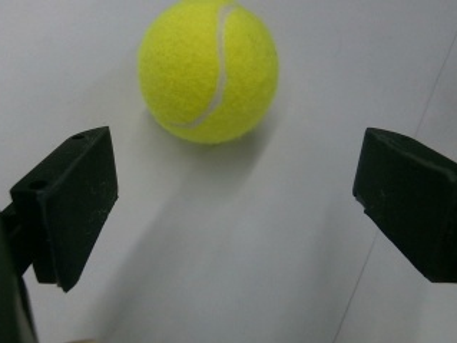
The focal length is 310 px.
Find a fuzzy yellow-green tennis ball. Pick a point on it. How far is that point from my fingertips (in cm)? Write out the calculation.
Where the fingertips would meet: at (230, 158), depth: about 10.8 cm
Fuzzy yellow-green tennis ball: at (207, 53), depth: about 12.1 cm
Ahead = object depth - fingertip depth = 12.1 - 10.8 = 1.3 cm
Right of the fingertips: about -0.8 cm
Down from the fingertips: about -4.1 cm
Distance = sqrt(ahead^2 + right^2 + down^2) = sqrt(1.3^2 + (-0.8)^2 + (-4.1)^2) = 4.4 cm
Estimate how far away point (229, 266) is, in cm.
14.4
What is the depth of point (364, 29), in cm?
23.7
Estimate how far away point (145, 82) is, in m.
0.136
